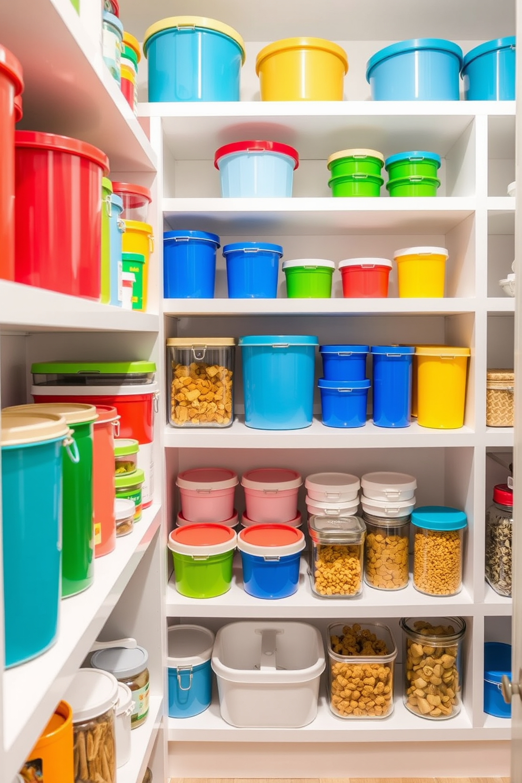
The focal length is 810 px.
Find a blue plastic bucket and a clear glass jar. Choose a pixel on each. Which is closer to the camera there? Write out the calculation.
Blue plastic bucket: pixel (116, 248), depth ≈ 131.0 cm
Clear glass jar: pixel (499, 540), depth ≈ 170.9 cm
Depths: 131.0 < 170.9
Closer to the camera: blue plastic bucket
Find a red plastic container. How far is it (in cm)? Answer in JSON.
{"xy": [59, 213], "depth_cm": 103.8}
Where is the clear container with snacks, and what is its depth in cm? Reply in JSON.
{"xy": [433, 665], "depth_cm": 170.7}
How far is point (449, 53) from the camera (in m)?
1.655
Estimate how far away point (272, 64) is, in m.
1.671
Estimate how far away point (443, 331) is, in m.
1.914
